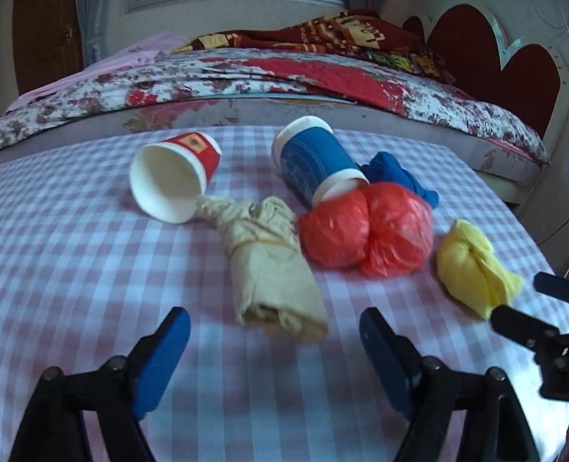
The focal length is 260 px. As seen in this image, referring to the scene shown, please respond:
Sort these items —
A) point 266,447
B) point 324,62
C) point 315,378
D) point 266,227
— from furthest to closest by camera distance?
1. point 324,62
2. point 266,227
3. point 315,378
4. point 266,447

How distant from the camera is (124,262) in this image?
172 millimetres

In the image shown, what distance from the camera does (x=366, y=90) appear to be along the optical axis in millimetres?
431

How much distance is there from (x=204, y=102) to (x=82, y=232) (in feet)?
1.02

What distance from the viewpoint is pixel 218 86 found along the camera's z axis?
389mm

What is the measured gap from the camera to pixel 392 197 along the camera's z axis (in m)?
0.18

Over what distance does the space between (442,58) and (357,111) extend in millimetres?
1229

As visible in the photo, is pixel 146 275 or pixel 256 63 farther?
pixel 256 63

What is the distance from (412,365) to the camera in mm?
70

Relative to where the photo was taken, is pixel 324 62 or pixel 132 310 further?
pixel 324 62

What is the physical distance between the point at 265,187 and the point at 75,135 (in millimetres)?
434

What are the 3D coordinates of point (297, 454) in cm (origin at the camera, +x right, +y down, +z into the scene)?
(0.8, 11.5, 9.4)

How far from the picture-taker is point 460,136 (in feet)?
1.61

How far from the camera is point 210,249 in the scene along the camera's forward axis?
0.631 ft

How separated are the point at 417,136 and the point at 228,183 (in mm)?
442

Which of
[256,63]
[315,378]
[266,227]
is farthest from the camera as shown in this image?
[256,63]

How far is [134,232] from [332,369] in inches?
7.43

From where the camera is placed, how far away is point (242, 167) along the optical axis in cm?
28.4

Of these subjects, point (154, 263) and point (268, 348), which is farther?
point (154, 263)

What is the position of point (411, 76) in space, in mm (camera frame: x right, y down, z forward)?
(565, -684, 877)

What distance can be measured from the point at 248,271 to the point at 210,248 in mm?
72

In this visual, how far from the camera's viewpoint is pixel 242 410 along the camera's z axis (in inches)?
4.37

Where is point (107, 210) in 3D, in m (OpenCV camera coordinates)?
(-0.177, -0.023, 0.213)
